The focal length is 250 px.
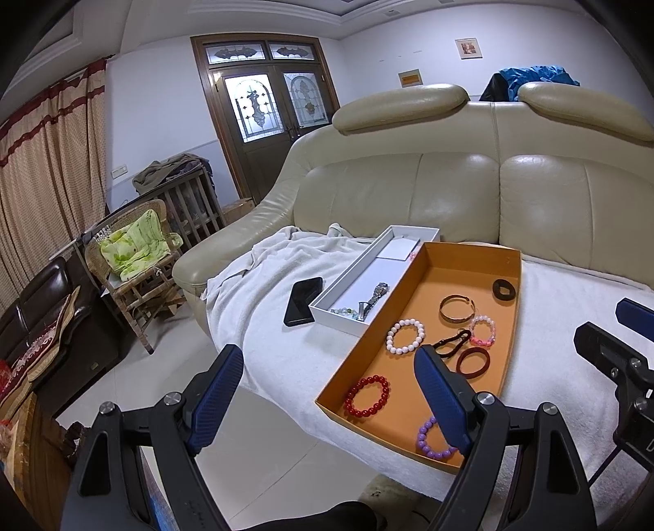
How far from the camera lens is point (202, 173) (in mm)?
1711

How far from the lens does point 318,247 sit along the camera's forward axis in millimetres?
694

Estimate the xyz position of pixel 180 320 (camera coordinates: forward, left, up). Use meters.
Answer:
(1.437, 0.960, -0.262)

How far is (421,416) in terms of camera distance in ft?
0.859

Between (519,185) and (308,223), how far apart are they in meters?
0.687

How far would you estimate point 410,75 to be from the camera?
283.8cm

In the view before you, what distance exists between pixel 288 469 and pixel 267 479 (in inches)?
2.92

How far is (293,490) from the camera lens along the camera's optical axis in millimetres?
517

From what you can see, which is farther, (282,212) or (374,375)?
(282,212)

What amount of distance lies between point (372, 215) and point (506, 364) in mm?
543

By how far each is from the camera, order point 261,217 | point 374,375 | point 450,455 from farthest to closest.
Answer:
point 261,217, point 374,375, point 450,455

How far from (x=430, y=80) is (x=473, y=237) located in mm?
3851

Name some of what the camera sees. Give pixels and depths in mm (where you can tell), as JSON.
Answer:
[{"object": "silver metal watch", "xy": [374, 300], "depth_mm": 456}, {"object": "white fleecy blanket", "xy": [278, 343], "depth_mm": 464}, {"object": "flat black phone", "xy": [303, 300]}, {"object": "narrow white cardboard box", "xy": [352, 282], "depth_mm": 528}, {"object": "long shallow orange cardboard tray", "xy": [513, 286], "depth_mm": 359}]

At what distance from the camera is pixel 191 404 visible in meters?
0.071

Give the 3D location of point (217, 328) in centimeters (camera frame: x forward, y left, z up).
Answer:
(57.7, 27.1, -11.9)

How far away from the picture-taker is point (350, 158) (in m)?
0.855

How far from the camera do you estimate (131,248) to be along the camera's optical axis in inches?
49.22

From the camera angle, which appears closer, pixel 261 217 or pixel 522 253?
pixel 522 253
